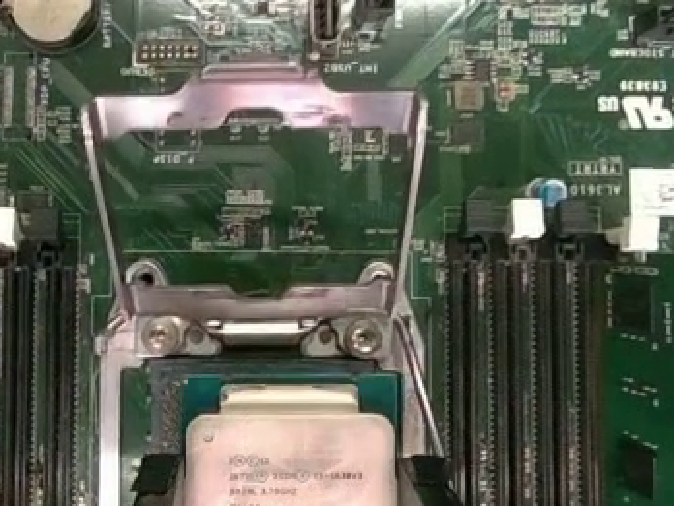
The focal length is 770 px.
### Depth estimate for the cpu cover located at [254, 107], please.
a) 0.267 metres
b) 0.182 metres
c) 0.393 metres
b

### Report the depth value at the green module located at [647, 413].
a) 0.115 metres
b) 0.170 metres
b

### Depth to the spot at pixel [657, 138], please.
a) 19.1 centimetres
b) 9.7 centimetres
a

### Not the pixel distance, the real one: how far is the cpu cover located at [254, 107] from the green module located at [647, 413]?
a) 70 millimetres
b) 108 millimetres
b

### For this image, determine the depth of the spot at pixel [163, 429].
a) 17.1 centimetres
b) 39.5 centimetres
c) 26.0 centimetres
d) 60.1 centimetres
a

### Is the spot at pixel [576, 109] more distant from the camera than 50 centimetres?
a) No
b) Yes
a

